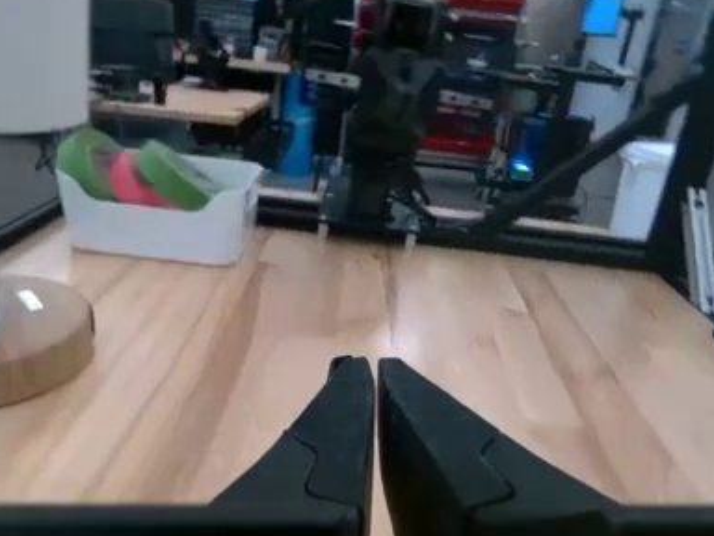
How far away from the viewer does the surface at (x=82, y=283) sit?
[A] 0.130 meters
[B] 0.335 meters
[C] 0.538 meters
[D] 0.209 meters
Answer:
C
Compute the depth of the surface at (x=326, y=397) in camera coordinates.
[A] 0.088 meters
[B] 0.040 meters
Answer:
A
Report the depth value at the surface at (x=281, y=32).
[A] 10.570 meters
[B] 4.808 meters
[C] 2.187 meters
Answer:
B
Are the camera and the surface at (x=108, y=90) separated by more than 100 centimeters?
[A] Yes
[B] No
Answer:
A
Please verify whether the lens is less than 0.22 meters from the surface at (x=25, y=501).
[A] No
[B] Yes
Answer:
A
